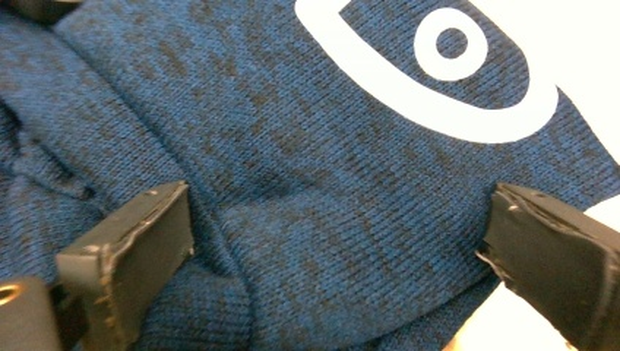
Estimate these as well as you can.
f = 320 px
(1) What is the distance between the camera and the spot at pixel (455, 148)?
a. 0.192m b. 0.100m
Solution: b
(2) Distance of the spot at pixel (512, 239) from the lens?
a. 0.144m b. 0.257m c. 0.081m
Solution: c
(3) From where this photo was taken, how far away is the spot at pixel (401, 146)?
a. 0.100m b. 0.173m
Solution: a
(4) The spot at pixel (315, 227) is how far from the camera?
a. 0.172m b. 0.093m c. 0.050m d. 0.027m
Solution: b
